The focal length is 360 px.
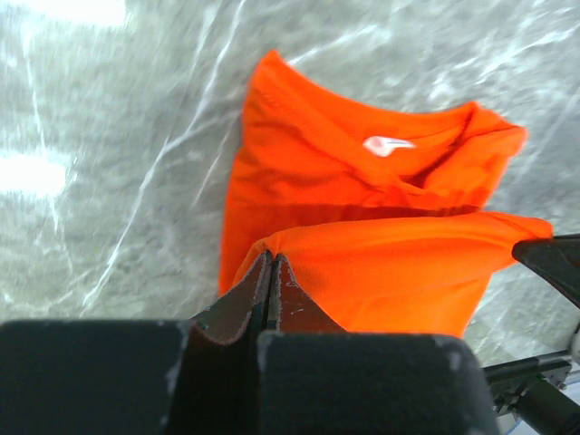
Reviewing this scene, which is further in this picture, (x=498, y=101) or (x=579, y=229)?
(x=579, y=229)

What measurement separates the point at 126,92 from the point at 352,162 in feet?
0.452

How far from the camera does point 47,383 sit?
1.20 inches

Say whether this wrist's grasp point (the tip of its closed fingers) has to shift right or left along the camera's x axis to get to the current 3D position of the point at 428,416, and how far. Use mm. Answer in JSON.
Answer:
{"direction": "right", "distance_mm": 17}

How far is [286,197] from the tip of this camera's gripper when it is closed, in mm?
85

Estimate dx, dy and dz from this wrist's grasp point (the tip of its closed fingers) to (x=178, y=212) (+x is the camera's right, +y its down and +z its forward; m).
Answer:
(-0.060, -0.022, 0.062)

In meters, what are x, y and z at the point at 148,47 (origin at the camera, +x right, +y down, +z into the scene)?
(-0.070, -0.086, 0.174)

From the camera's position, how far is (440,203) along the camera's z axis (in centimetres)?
27.5

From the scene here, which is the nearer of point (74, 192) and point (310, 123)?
point (74, 192)

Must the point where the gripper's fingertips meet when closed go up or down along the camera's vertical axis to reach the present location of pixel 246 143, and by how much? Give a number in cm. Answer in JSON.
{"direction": "up", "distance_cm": 6.2}

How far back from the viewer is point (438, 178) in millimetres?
266

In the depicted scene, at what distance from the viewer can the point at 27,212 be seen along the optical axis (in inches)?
7.07

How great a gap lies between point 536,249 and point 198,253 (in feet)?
0.790

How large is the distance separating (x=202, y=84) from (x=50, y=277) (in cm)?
13.6

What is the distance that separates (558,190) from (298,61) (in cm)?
32.1

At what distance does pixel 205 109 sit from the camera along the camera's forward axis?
196mm

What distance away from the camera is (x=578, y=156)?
0.355 m

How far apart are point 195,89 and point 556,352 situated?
23.97 inches

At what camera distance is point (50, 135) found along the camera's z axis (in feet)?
0.562

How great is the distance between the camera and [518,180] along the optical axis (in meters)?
0.330

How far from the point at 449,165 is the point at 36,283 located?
282mm

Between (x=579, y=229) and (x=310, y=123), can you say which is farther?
(x=579, y=229)

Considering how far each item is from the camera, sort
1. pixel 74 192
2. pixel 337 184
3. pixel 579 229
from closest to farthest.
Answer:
1. pixel 74 192
2. pixel 337 184
3. pixel 579 229

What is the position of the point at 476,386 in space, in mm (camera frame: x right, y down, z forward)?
(16, 15, 31)

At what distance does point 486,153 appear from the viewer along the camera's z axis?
0.900 ft

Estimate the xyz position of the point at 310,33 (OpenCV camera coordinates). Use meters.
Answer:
(0.013, -0.108, 0.204)

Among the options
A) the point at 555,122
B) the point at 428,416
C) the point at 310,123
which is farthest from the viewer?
the point at 555,122
